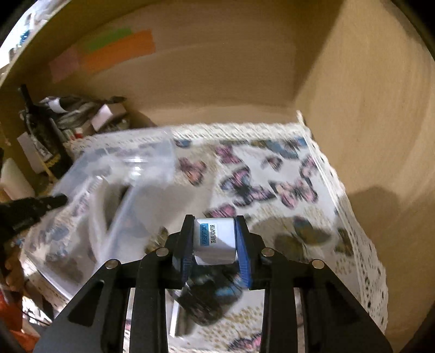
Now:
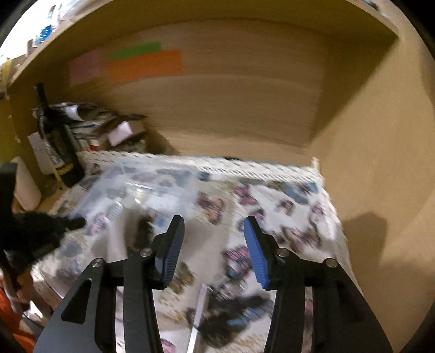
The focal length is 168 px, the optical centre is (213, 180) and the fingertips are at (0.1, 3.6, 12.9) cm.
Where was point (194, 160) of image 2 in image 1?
[175, 130]
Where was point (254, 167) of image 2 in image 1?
[235, 129]
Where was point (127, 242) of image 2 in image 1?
[108, 214]
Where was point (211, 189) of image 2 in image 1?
[191, 154]
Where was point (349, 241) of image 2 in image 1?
[347, 188]
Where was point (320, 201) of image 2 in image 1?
[311, 155]
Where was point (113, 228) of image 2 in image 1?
[94, 202]
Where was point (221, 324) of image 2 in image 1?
[208, 295]
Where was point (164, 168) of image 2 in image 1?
[146, 142]
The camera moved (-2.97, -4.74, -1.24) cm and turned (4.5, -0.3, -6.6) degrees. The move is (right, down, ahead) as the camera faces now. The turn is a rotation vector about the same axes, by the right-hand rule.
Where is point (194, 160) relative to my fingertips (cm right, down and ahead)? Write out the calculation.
Same point in image 1: (175, 130)
Lens distortion: too large to triangulate
Estimated depth: about 36.5 cm
Right of the camera = (x - centre x) * depth / focal length = (194 - 213) * 36.5 / 168 = -4.1 cm
Down from the camera = (y - centre y) * depth / focal length = (160 - 180) * 36.5 / 168 = -4.3 cm
From the fingertips = (right, down, depth) - fingertips = (-4.1, -4.3, 36.5) - (0.1, 3.6, 12.9) = (-4.2, -7.9, 23.6) cm
Between the fingers? no
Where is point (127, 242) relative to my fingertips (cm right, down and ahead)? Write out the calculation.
Same point in image 1: (108, 214)
Lens distortion: too large to triangulate
Estimated depth: about 22.0 cm
Right of the camera: about -13.2 cm
Down from the camera: about 9.6 cm
From the fingertips = (right, down, depth) - fingertips = (-13.2, 9.6, 22.0) - (0.1, 3.6, 12.9) = (-13.3, 6.0, 9.1) cm
Between the fingers? no
